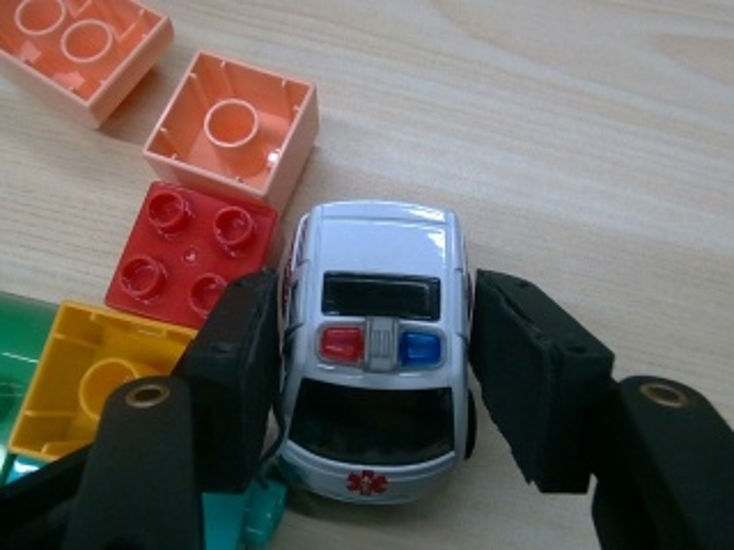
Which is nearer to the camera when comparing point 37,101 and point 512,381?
point 512,381

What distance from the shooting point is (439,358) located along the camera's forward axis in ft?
0.238

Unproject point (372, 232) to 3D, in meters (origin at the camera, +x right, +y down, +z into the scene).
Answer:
(0.001, -0.007, 0.079)

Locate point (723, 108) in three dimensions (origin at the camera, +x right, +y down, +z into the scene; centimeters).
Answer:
(10.3, -4.8, 15.1)

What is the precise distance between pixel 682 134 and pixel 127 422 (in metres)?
0.160

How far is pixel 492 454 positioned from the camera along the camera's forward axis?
12.1 cm

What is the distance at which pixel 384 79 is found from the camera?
0.149 metres

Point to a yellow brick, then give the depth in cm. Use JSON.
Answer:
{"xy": [95, 379], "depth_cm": 10.0}

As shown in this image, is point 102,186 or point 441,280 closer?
point 441,280

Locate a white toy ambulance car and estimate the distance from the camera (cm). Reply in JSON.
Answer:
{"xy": [377, 344], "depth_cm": 7.0}

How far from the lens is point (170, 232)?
0.110 m

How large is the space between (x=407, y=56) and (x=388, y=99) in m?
0.016

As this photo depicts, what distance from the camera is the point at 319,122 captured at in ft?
0.472

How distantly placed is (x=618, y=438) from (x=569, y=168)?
0.317 ft

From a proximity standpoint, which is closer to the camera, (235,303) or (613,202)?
(235,303)

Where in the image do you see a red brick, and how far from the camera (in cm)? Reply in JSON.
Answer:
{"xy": [191, 250], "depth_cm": 11.0}

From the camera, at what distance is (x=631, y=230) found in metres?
0.139

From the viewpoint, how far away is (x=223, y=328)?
0.241ft

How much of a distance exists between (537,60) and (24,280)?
16.0 centimetres

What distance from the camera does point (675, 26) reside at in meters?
0.158
